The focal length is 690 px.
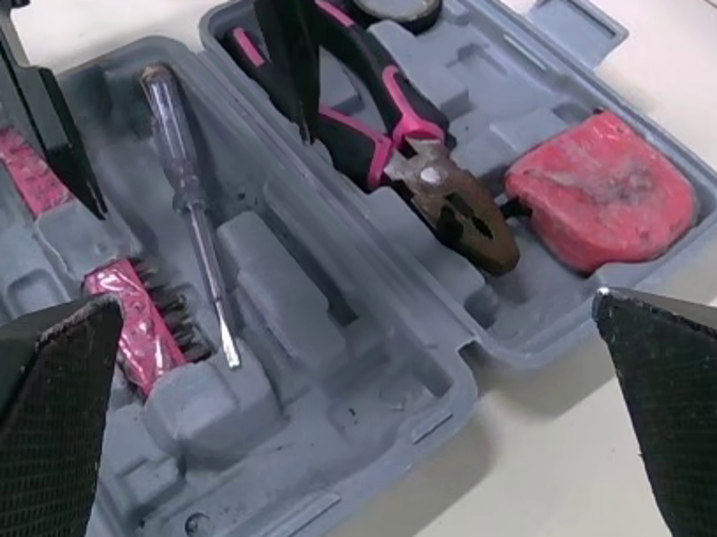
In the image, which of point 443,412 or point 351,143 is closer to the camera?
point 443,412

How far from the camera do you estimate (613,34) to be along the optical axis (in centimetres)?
28.5

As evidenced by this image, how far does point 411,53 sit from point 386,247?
0.333ft

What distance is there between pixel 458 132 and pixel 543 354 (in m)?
0.102

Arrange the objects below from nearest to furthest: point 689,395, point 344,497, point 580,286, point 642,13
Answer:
point 689,395 → point 344,497 → point 580,286 → point 642,13

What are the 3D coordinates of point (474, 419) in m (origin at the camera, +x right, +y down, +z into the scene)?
(0.037, 0.049, 0.227)

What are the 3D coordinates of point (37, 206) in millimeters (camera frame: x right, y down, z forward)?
(-115, -22, 238)

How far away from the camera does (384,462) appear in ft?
0.656

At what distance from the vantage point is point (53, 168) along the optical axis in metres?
0.212

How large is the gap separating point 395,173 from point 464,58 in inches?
3.11

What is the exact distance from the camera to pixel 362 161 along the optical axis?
258 mm

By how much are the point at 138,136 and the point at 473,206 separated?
134mm

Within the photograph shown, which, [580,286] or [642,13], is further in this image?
[642,13]

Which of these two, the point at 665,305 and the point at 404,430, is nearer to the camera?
the point at 665,305

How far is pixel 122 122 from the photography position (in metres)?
0.274

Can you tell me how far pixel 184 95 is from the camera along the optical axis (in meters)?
0.272

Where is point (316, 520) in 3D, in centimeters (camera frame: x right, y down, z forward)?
(-1.2, 7.0, 19.0)

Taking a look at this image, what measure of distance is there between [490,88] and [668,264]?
10.2 cm

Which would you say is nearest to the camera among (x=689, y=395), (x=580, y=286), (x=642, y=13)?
(x=689, y=395)

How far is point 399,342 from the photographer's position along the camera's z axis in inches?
8.85

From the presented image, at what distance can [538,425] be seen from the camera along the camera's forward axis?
226mm

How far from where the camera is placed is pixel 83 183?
21.8cm

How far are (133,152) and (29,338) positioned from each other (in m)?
0.207
